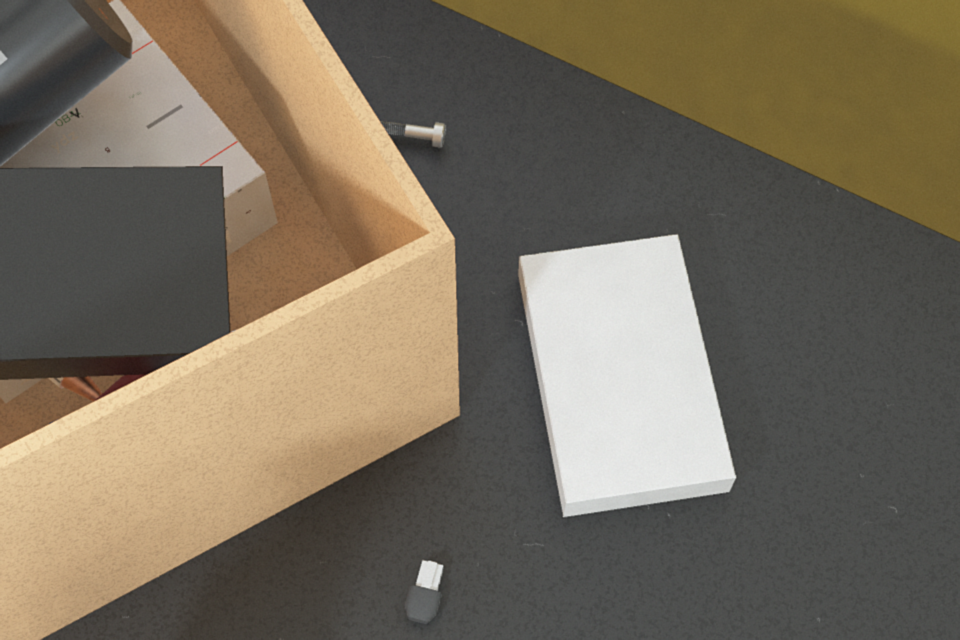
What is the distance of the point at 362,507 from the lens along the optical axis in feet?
2.819

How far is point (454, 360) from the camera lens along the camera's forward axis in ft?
2.646

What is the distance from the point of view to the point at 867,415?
88.3cm

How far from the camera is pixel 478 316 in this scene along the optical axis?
2.982ft

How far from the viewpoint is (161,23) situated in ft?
3.259

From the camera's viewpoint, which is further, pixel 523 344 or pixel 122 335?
pixel 523 344

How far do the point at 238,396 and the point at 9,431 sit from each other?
237 mm

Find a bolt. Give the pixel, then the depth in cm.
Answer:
(418, 132), 95.0 cm

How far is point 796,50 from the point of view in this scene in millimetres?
1254

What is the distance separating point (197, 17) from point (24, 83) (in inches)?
8.55

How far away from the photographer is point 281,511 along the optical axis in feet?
2.815

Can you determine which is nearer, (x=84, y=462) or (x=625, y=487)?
(x=84, y=462)

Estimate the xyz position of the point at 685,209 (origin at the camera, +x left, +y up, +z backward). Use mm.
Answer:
(-127, 68, -940)

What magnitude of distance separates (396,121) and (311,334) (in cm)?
30.9

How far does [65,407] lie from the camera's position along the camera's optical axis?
0.881 meters

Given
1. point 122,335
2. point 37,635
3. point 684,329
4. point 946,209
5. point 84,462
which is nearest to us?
point 84,462

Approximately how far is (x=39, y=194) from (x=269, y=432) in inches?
6.67

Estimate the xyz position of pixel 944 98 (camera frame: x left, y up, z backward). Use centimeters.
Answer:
(-37.0, 17.6, -121.0)
